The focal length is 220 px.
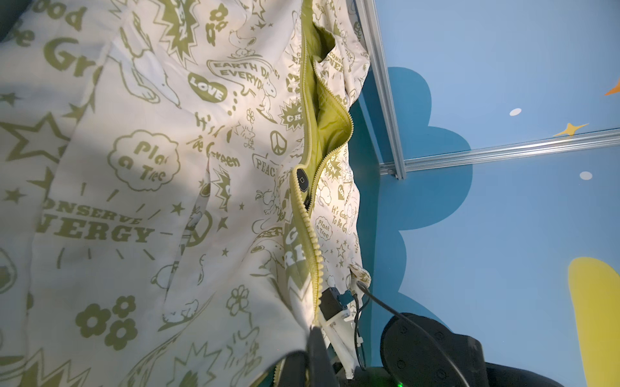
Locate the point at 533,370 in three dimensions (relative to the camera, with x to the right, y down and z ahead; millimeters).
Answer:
(602, 378, 564)

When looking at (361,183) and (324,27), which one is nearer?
(324,27)

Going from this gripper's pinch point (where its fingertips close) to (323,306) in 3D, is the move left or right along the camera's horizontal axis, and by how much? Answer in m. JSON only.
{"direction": "right", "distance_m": 0.025}

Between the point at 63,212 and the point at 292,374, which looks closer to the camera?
the point at 292,374

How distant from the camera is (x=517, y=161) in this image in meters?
0.722

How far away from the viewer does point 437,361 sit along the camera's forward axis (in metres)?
0.168

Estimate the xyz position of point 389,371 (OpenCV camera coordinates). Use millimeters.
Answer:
(73, 125, 185)

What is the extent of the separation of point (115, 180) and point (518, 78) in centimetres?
81.5

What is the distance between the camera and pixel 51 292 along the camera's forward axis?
109 millimetres

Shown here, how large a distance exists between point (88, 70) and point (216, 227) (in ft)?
0.396

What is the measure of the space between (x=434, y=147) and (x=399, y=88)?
29.2 cm

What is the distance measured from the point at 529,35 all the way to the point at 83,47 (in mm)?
735

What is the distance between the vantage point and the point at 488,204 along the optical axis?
0.723 meters

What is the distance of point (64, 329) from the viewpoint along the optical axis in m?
0.114

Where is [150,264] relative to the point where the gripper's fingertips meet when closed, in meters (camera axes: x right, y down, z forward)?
(-0.106, -0.018, 0.057)

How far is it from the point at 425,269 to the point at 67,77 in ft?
2.845

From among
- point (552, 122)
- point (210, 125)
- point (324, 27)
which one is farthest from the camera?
point (552, 122)

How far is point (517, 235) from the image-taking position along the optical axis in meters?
0.662

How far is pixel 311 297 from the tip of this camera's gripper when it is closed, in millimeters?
17

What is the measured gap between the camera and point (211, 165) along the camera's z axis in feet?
0.598

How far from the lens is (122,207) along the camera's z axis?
0.434 ft

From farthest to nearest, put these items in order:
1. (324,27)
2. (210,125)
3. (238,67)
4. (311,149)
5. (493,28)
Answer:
1. (493,28)
2. (324,27)
3. (311,149)
4. (238,67)
5. (210,125)

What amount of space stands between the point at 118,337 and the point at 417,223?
85.8 centimetres

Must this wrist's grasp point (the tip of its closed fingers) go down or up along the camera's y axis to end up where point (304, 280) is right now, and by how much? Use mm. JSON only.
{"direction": "up", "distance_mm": 22}

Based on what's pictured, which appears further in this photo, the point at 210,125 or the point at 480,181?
the point at 480,181

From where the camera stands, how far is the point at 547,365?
0.556 m

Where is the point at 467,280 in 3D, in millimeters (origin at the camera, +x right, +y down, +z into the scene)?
(514, 194, 686)
